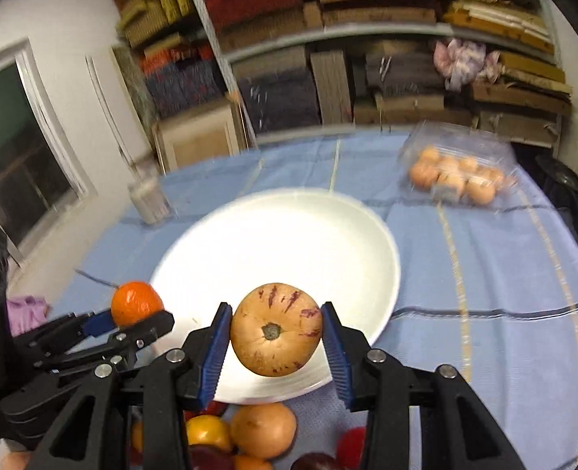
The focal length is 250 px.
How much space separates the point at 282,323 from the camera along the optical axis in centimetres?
10.6

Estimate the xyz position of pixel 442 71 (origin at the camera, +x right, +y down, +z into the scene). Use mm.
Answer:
(696, -737, 769)

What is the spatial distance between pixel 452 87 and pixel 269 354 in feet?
3.990

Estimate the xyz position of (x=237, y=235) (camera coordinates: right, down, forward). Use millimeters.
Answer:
(-67, 1, 318)

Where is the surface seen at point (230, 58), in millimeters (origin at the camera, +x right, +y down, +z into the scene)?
(-283, -920, 1020)

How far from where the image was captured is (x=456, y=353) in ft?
0.502

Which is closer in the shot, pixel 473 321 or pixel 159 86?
pixel 473 321

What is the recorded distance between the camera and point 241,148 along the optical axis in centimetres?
125.5

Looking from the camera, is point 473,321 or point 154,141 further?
point 154,141

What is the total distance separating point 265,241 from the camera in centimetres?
30.3

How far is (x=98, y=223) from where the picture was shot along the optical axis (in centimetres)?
109.5

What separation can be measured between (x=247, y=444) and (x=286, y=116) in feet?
4.395

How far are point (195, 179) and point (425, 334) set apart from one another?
0.548 m

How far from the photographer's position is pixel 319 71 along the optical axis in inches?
40.24

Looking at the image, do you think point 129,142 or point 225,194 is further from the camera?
point 129,142

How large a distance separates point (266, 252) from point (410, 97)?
3.661 feet

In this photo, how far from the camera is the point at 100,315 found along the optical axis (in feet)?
0.487

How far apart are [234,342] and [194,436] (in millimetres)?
100

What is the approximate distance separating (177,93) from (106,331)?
156.7 cm

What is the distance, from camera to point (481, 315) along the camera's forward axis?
0.166m

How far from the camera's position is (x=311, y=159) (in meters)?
0.462

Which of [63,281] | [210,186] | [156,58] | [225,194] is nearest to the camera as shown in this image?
[225,194]

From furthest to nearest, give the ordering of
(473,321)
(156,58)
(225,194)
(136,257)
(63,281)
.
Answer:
(156,58) > (63,281) > (225,194) > (136,257) > (473,321)
